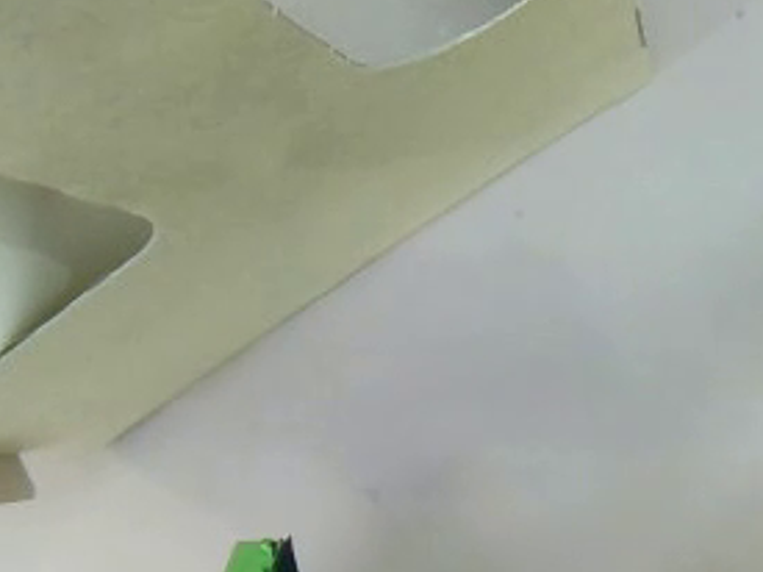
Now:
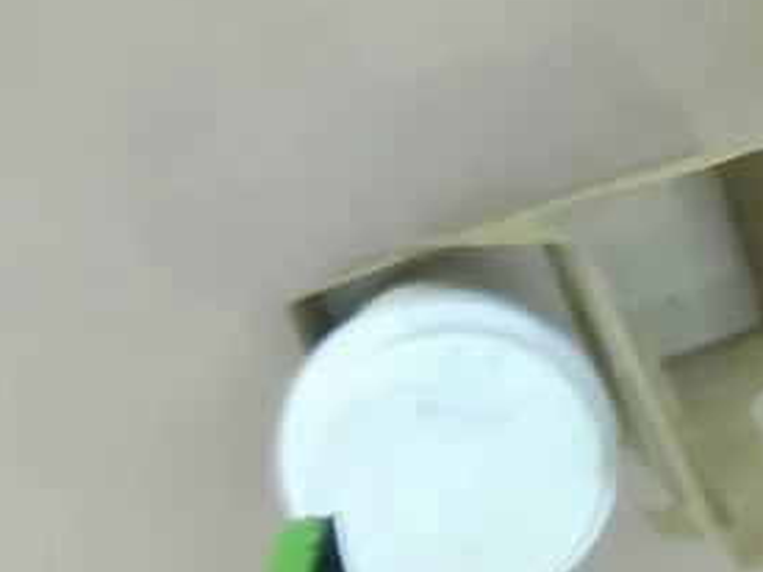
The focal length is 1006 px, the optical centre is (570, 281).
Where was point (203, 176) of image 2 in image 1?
out of view
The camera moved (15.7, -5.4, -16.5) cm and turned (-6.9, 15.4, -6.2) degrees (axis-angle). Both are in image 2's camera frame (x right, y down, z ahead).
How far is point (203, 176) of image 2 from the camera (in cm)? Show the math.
Same point in image 1: out of view, so can't triangulate
Estimated depth ≈ 41.0 cm
